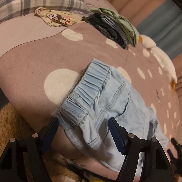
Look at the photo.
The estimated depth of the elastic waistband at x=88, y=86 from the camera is 4.4 in.
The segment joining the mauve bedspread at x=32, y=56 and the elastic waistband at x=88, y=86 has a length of 4.9 in.
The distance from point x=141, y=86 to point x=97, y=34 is 10.6 in.
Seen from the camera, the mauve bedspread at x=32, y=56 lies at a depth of 5.0 in.
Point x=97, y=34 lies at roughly 11.8 in from the camera.
